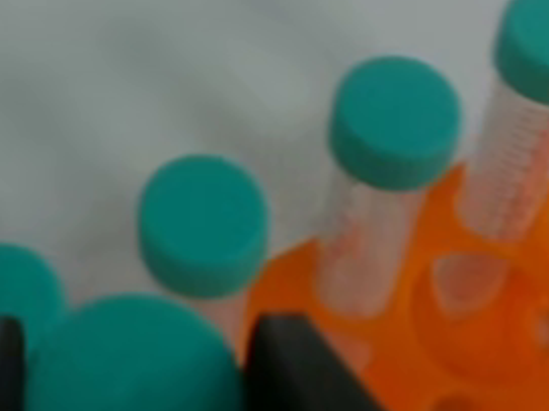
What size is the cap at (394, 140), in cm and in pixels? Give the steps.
True size ≈ 2.1 cm
Endpoints: (394, 57), (394, 189)
Size in the image = 189 - 57 = 132 px
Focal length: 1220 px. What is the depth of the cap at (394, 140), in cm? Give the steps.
Depth = focal length * true size / size in the image = 1220 * 2.1 / 132 = 19.4 cm
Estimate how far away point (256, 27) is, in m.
0.36
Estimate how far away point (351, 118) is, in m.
0.19
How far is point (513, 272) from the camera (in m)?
0.26
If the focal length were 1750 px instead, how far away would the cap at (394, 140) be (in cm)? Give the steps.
Depth = focal length * true size / size in the image = 1750 * 2.1 / 132 = 27.8 cm
